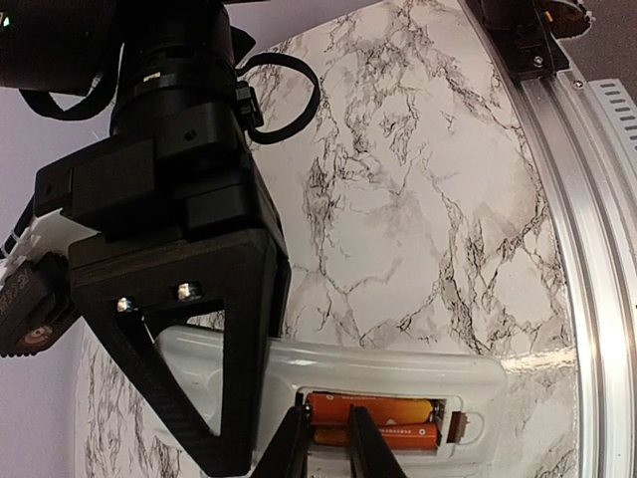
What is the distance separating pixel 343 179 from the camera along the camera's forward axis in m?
0.331

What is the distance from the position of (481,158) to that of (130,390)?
50.1cm

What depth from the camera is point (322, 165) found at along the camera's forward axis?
1.156ft

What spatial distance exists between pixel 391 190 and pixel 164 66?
0.762ft

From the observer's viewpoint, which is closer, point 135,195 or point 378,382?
point 135,195

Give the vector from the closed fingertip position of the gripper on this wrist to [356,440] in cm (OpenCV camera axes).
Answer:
(0.7, -0.5, -2.0)

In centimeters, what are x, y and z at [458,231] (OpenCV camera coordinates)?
(10.8, -1.2, 25.6)

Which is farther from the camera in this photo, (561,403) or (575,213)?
(575,213)

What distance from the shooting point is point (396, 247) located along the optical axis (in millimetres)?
278

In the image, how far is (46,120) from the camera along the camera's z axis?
0.497 meters

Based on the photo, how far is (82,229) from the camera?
108mm

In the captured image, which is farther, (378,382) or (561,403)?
(561,403)

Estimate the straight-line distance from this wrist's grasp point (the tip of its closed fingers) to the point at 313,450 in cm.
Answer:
1.7

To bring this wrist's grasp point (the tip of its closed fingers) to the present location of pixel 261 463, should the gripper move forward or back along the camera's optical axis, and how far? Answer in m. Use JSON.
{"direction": "back", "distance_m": 0.031}

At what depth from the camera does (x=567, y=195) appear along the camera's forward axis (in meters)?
0.219

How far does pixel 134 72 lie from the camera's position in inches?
4.10

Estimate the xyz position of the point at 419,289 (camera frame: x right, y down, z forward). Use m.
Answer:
(0.074, 0.034, 0.255)

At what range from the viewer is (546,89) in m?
0.256

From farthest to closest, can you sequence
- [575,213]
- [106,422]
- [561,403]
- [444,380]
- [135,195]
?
[106,422] → [575,213] → [561,403] → [444,380] → [135,195]

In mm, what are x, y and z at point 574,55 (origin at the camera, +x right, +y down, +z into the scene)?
(265, -202, 248)

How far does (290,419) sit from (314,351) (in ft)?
0.088

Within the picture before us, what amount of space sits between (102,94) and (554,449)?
33.4 centimetres

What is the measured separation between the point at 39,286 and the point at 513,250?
0.287m

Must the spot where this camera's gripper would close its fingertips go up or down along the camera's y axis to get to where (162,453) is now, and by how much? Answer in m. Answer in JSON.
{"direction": "down", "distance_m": 0.194}

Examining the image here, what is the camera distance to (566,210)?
0.216 meters

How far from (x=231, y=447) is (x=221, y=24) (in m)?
0.160

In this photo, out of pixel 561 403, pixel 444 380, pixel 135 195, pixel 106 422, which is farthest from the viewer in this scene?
pixel 106 422
